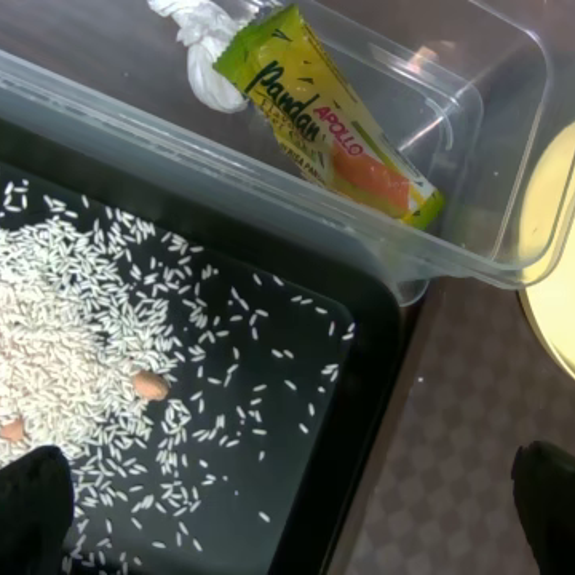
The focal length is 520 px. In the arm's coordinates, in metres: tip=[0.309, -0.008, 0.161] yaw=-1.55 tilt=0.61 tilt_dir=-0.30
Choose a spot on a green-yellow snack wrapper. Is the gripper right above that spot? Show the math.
Green-yellow snack wrapper: at (273, 63)
Where the gripper would land: (211, 394)
Offset right in the picture ≈ 0.019 m
Offset up in the picture ≈ 0.149 m
Picture right, in the arm's axes = (cos(yaw), sin(yaw)) = (cos(-1.55), sin(-1.55)) = (0.021, -1.000)
Picture up, in the arm's axes = (-sin(yaw), cos(yaw)) = (1.000, 0.021)
Move = offset right × picture right + offset up × picture up = 0.019 × (0.021, -1.000) + 0.149 × (1.000, 0.021) = (0.149, -0.016) m
Target = tip + move = (0.309, -0.008) + (0.149, -0.016) = (0.458, -0.024) m
Length of the move = √(0.149² + (-0.016)²) = 0.150 m
Lined up (within 0.02 m)? 0.150 ≥ 0.02, so no
